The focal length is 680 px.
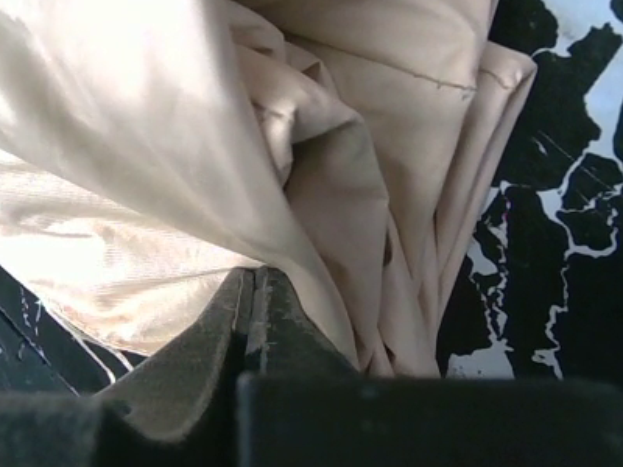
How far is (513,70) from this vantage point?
0.104m

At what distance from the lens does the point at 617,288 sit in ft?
0.344

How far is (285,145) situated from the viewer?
0.304 ft

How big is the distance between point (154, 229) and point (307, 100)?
44mm

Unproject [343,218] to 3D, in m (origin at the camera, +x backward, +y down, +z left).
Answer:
(-0.102, -0.002, -0.005)

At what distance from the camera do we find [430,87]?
104 millimetres

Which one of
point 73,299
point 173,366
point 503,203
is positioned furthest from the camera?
point 73,299

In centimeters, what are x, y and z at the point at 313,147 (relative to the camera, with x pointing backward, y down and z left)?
(-9.9, -1.3, 0.0)

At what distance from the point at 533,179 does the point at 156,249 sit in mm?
67

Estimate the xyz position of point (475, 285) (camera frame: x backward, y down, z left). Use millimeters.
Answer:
(-121, 9, -29)

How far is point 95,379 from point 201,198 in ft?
0.494

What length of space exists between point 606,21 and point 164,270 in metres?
0.083

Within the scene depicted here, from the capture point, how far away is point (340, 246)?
103mm

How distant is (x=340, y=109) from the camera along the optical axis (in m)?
0.096

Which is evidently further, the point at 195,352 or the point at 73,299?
the point at 73,299

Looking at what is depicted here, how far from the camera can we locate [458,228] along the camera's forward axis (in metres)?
0.113

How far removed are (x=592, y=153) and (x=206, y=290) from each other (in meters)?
0.068

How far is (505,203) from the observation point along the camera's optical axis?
11.4cm

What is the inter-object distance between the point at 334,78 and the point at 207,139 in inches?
1.05

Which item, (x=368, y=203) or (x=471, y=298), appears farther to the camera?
(x=471, y=298)

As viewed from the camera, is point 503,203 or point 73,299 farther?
point 73,299

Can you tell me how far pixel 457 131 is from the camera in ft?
0.343

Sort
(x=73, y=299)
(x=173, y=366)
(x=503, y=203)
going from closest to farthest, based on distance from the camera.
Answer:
(x=173, y=366), (x=503, y=203), (x=73, y=299)
